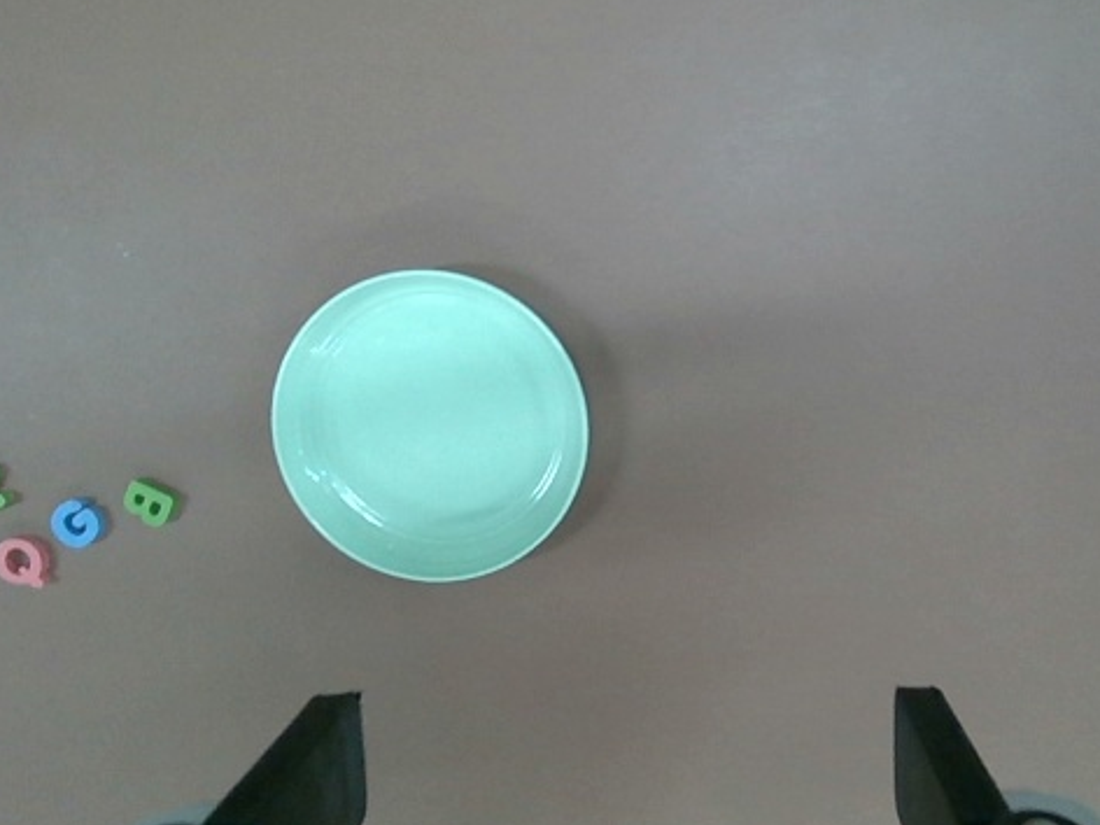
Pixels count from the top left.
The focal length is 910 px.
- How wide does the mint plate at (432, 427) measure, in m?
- ~0.198 metres
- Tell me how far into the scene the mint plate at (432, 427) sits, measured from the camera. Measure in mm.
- ~581 millimetres
